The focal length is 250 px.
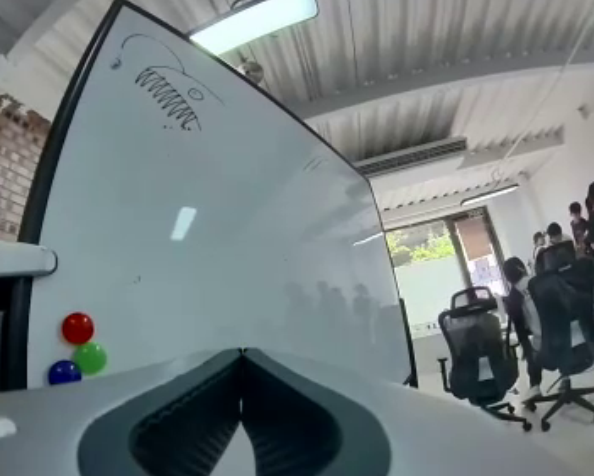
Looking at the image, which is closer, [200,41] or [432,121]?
[200,41]

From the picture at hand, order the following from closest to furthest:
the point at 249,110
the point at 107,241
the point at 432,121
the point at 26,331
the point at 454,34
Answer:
1. the point at 26,331
2. the point at 107,241
3. the point at 249,110
4. the point at 454,34
5. the point at 432,121

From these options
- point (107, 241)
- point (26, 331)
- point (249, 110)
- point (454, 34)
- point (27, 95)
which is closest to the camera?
point (26, 331)

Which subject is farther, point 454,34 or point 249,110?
point 454,34

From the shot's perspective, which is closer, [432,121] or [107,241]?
[107,241]

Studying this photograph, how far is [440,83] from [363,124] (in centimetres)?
74.2

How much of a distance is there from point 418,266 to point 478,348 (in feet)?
8.087

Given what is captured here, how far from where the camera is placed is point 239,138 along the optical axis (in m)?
0.452

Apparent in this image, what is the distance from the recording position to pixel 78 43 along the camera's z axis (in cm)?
93.9

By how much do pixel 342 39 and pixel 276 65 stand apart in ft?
1.554

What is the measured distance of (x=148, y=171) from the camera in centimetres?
27.3

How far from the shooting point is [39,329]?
140 mm

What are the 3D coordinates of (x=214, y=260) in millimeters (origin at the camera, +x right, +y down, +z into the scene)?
(-106, 29, 316)

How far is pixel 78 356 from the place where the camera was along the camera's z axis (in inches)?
6.35

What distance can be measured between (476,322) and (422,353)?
7.189 ft

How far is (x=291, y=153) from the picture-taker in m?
0.590

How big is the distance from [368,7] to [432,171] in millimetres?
1817

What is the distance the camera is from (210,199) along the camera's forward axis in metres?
0.349

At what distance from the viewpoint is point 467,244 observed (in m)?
3.670

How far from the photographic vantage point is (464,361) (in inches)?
54.69

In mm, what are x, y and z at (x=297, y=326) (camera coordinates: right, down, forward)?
(2, 141, 403)

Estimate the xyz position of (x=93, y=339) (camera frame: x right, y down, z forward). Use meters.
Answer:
(-0.179, 0.095, 0.178)

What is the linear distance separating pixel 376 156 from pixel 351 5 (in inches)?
59.15
